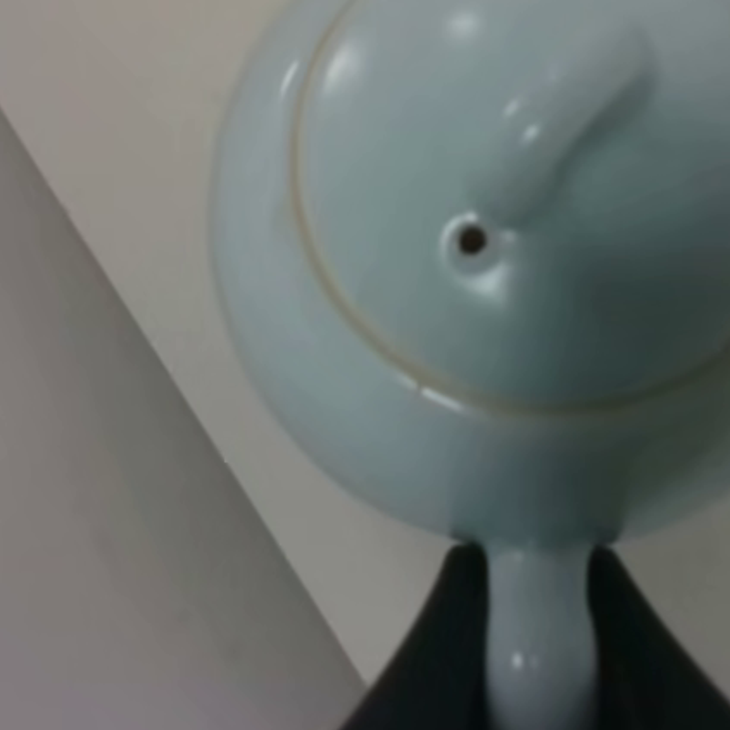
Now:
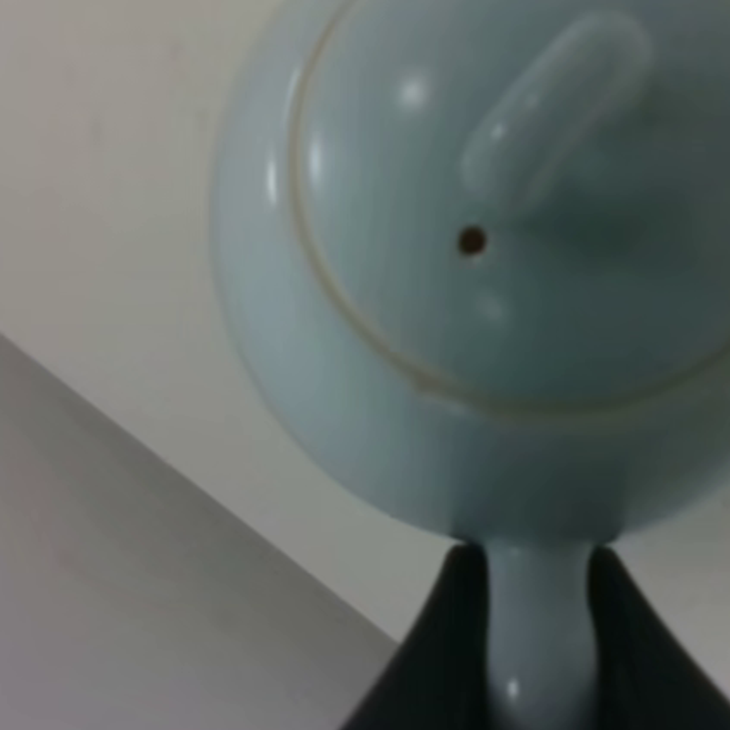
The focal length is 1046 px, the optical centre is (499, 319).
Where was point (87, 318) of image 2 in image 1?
[219, 304]
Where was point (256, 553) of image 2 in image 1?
[291, 591]
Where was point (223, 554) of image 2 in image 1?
[257, 582]
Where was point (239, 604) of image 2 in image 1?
[254, 638]
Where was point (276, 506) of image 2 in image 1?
[331, 550]
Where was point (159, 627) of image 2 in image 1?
[171, 633]
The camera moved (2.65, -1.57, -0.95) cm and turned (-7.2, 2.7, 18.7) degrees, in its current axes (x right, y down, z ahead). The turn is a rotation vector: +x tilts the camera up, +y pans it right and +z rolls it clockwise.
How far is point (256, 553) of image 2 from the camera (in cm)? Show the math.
In image 1: (291, 591)
Lens distortion: small
Corrected for the turn = (291, 591) rotated by (7.2, -2.7, -18.7) degrees = (322, 517)
Shift in x = 322 − 256 = 66 px
Pixels from centre = 322 − 499 = -177 px
Depth = (focal length × move right − pixels from centre × move ahead) ÷ shift = (1046 × 2.65 − (-177) × (-0.95)) ÷ 66 = (2771.9 − 168.15) ÷ 66 = 2603.75 ÷ 66 = 39.5 cm
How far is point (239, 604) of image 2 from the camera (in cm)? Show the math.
In image 1: (254, 638)
Lens distortion: small
Corrected for the turn = (254, 638) rotated by (7.2, -2.7, -18.7) degrees = (304, 571)
Shift in x = 304 − 239 = 65 px
Pixels from centre = 304 − 499 = -195 px
Depth = (focal length × move right − pixels from centre × move ahead) ÷ shift = (1046 × 2.65 − (-195) × (-0.95)) ÷ 65 = (2771.9 − 185.25) ÷ 65 = 2586.65 ÷ 65 = 39.8 cm
